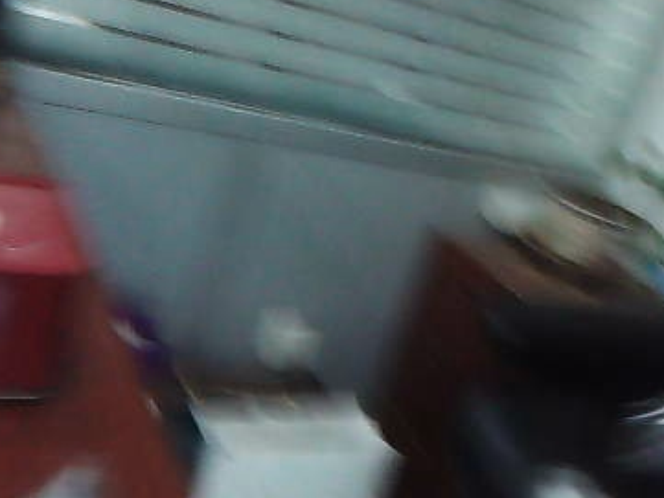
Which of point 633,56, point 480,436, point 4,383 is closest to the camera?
point 4,383

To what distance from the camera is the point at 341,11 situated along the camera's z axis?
134.0 centimetres

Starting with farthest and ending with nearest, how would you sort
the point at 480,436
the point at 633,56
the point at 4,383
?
1. the point at 633,56
2. the point at 480,436
3. the point at 4,383

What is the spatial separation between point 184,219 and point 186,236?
0.101 feet

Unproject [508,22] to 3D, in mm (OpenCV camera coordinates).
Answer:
(316, -406, 1453)

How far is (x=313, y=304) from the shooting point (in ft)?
5.174

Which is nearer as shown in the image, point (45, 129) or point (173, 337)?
point (45, 129)

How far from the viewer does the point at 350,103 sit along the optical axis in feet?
4.654

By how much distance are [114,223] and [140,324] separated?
19.1 centimetres

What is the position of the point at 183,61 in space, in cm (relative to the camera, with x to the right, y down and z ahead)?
(-22.9, -29.0, 129.0)

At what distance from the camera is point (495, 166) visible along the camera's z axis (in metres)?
1.579

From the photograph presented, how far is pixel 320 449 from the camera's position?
4.936ft

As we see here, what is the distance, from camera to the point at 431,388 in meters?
1.537

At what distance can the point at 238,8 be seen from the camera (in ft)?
4.204

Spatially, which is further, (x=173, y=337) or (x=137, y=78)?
(x=173, y=337)

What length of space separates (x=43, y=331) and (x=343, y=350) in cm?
114.3

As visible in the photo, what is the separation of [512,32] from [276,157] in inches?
19.02

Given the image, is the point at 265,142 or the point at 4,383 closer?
the point at 4,383

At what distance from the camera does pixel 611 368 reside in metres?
1.245

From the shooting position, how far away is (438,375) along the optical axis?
1523 mm

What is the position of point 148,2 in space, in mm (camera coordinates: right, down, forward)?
(-271, -365, 1235)

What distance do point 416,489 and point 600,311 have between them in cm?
53.0

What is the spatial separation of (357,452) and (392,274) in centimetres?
33.1
